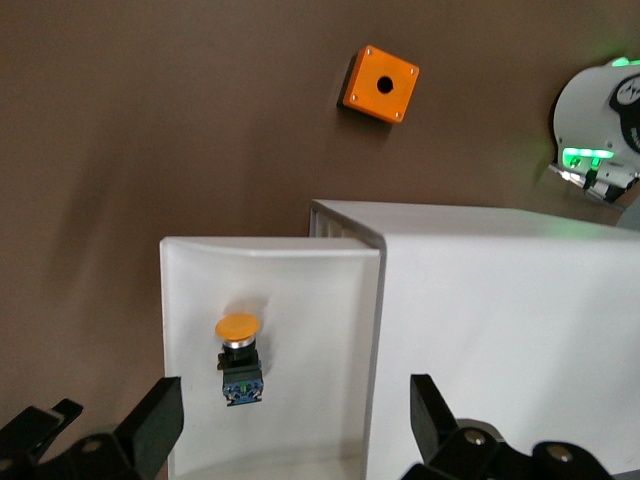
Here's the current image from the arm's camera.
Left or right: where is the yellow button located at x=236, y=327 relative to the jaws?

left

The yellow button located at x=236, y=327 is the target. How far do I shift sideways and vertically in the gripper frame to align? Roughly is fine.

0.06 m to the left / 0.03 m down

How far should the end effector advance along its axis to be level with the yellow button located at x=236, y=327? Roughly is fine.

0.17 m

